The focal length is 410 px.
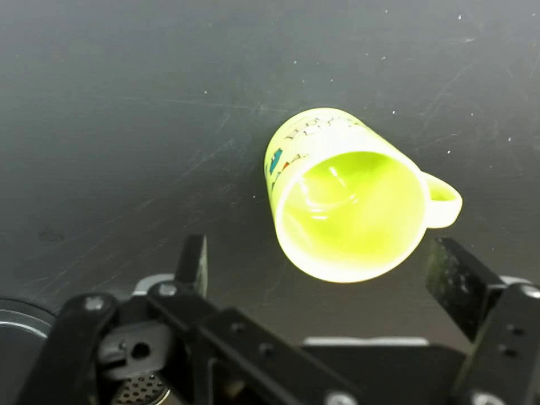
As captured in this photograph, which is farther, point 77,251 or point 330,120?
point 77,251

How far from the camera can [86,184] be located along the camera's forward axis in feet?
1.001

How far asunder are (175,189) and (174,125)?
5.1 cm

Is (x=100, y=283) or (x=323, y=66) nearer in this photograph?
(x=323, y=66)

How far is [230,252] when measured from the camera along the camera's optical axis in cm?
34.3

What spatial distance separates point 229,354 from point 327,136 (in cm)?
16.7

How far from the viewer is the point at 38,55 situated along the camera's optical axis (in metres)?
0.264

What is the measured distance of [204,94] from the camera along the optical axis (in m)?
0.286

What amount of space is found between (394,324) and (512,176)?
0.164 metres

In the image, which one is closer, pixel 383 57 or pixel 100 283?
pixel 383 57

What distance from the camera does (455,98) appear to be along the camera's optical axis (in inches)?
12.04

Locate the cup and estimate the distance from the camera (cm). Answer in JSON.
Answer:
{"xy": [352, 208], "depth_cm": 30.3}

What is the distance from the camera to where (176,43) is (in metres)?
0.270

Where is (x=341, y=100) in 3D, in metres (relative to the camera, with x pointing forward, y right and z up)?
(0.298, 0.050, 0.073)

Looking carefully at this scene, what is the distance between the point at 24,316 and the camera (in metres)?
0.338

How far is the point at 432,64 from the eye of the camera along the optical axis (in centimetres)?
29.4

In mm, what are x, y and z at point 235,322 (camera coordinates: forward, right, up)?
(94, -8, -27)

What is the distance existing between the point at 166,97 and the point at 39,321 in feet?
0.731
